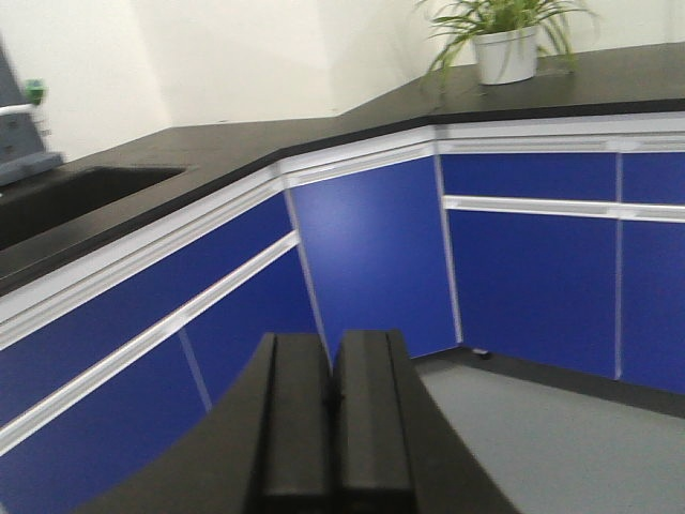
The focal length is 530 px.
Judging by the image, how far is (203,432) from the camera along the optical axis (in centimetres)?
7.9

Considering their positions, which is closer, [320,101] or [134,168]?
[134,168]

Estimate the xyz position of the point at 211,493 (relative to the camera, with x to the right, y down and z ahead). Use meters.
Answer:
(-0.015, 0.032, 0.065)

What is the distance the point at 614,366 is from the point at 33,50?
1.73m

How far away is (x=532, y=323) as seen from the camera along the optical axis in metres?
1.37

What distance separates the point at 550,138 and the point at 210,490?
1.19 meters

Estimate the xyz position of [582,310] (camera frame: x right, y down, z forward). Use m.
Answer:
(0.594, 0.184, 1.268)

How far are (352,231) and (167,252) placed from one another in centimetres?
49.9

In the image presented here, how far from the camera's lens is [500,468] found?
1.24 metres

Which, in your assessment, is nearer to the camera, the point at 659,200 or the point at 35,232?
the point at 659,200

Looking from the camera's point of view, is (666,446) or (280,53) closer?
(666,446)

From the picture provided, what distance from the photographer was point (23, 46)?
4.726 feet

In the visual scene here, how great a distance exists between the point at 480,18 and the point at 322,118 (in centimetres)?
47.4

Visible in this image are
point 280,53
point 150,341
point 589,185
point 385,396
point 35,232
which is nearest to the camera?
point 385,396

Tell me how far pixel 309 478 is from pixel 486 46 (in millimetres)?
1439

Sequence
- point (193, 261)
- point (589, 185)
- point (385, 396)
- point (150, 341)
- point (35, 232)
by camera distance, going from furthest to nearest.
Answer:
point (35, 232), point (589, 185), point (193, 261), point (150, 341), point (385, 396)

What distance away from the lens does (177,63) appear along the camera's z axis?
5.535 feet

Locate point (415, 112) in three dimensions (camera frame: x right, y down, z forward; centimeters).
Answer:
(20.0, -29.2, 128.3)

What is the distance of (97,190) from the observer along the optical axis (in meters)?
1.41

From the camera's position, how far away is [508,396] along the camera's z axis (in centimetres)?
143.8

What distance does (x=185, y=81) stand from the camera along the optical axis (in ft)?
5.59

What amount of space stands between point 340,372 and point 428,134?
1235 millimetres

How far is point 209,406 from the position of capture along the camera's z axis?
1085mm
